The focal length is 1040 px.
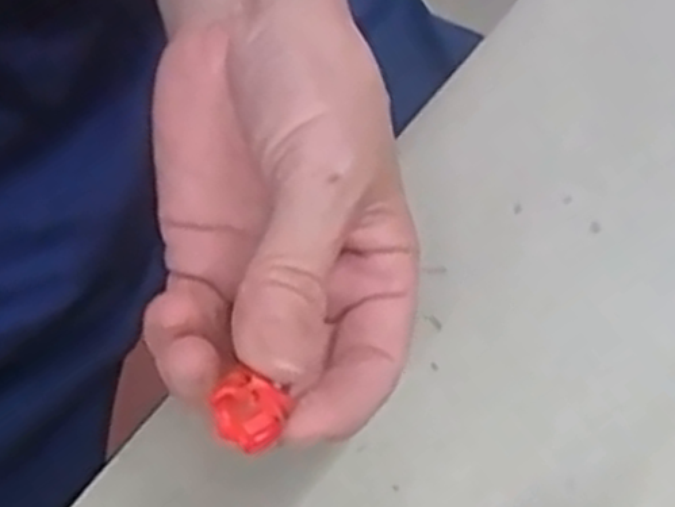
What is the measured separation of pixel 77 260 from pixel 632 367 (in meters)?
0.220

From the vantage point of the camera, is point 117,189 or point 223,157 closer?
point 223,157

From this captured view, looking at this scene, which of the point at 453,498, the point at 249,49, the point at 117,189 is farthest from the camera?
the point at 117,189

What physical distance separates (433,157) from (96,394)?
25.0 centimetres

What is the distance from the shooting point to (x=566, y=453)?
30.1cm

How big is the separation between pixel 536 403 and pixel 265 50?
130mm

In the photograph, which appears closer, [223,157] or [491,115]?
[223,157]

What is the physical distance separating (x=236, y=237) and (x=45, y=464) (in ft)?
0.850

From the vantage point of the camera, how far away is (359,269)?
0.277 m

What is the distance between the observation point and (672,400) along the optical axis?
306 millimetres

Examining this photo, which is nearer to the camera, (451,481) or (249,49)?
(249,49)

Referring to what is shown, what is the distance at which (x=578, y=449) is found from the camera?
0.990 feet

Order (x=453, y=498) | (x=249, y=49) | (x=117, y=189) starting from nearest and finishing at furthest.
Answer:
(x=249, y=49)
(x=453, y=498)
(x=117, y=189)

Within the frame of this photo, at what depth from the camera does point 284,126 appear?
25.3 cm

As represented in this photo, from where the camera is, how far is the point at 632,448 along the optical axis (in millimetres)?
302

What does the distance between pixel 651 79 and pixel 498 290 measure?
8.5 cm

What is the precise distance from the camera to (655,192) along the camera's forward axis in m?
0.318

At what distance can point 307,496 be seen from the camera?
0.298 metres

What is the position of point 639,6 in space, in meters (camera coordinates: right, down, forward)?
(0.098, -0.080, 0.334)

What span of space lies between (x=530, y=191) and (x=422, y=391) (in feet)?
0.231

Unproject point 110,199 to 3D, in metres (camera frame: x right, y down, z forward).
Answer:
(-0.086, -0.021, 0.402)

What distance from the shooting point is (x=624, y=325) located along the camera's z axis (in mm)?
311

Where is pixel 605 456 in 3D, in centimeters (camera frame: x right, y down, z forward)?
(7.9, 6.0, 30.1)
